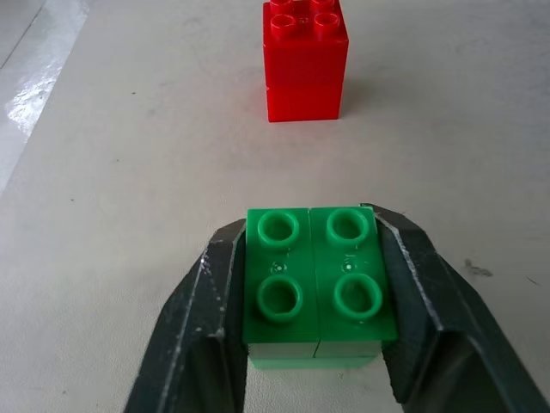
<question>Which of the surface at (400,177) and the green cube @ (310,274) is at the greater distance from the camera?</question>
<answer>surface at (400,177)</answer>
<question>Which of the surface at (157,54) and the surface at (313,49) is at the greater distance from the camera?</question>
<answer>surface at (157,54)</answer>
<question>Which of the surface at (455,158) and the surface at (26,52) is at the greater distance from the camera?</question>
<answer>surface at (26,52)</answer>
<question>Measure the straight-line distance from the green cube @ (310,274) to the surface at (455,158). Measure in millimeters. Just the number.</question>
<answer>86</answer>
